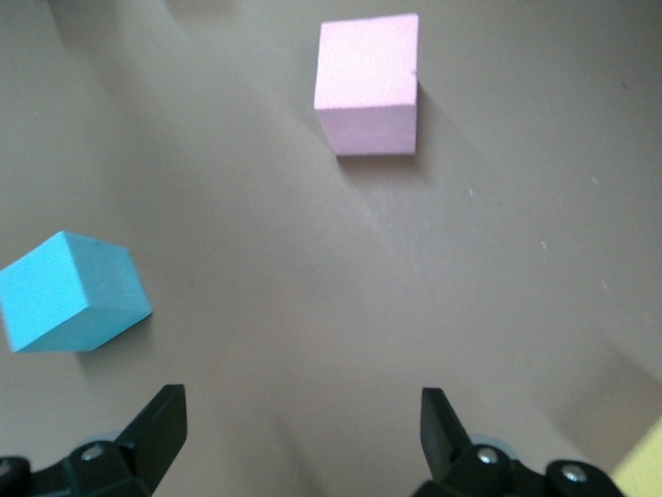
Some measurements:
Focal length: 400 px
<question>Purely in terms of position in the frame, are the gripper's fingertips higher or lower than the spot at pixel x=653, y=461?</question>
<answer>The gripper's fingertips are higher in the frame.</answer>
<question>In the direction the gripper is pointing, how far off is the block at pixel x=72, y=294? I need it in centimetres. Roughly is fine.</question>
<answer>9 cm ahead.</answer>
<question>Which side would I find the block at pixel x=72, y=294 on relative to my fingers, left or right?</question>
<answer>Left, as far as I can tell.</answer>
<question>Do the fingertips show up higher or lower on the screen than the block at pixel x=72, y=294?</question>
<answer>The fingertips are lower in the frame.</answer>
